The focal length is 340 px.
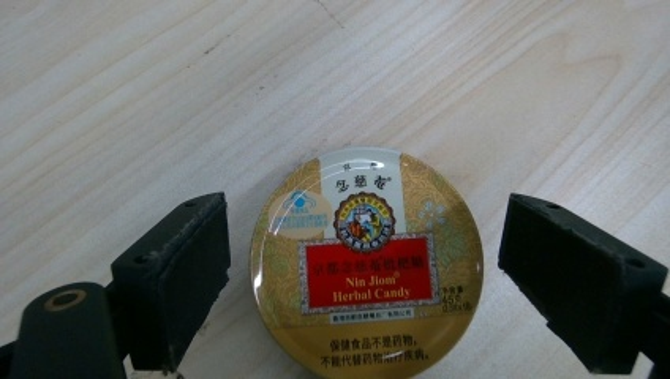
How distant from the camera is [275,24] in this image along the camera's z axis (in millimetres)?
137

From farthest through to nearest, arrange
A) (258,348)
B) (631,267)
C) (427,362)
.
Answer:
1. (258,348)
2. (427,362)
3. (631,267)

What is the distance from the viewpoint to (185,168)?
0.129 m

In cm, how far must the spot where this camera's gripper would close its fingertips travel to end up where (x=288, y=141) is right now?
4.1

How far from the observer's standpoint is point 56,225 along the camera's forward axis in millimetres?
125

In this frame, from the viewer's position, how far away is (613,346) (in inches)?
2.53

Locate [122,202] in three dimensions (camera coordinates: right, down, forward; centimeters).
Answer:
(-7.9, 0.5, 12.6)

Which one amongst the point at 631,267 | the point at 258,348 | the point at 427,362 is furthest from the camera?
the point at 258,348

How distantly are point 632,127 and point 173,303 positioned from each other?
17.0 cm

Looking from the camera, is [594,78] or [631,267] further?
[594,78]

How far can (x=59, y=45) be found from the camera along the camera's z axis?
13.5 cm

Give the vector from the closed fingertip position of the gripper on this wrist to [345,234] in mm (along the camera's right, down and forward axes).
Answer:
(-7, 6, -11)

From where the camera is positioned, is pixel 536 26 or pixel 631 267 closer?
pixel 631 267

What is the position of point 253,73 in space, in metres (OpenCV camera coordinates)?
(-0.032, -0.046, 0.134)

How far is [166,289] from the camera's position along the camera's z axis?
2.50 inches

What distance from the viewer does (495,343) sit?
0.398ft

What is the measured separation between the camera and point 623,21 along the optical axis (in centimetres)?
14.0

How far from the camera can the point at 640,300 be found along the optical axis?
62 mm

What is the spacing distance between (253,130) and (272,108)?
0.011 metres

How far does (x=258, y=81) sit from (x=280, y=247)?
0.227ft

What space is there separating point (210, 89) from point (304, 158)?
46 mm

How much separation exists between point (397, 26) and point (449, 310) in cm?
10.9

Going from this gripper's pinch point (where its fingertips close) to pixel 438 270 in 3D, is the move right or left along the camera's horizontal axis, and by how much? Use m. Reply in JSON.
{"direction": "right", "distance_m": 0.021}

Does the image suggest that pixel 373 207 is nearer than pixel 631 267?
No

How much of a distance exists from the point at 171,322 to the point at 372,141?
3.61 inches

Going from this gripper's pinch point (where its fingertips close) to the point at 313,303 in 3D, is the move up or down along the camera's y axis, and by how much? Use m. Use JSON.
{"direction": "down", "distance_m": 0.026}

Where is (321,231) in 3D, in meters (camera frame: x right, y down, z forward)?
(-0.004, 0.012, 0.102)
